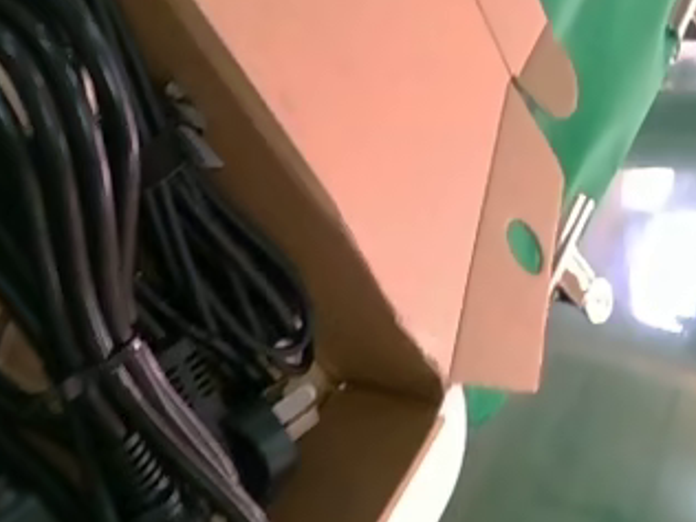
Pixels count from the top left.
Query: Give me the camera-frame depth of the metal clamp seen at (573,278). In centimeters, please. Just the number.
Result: 49.0
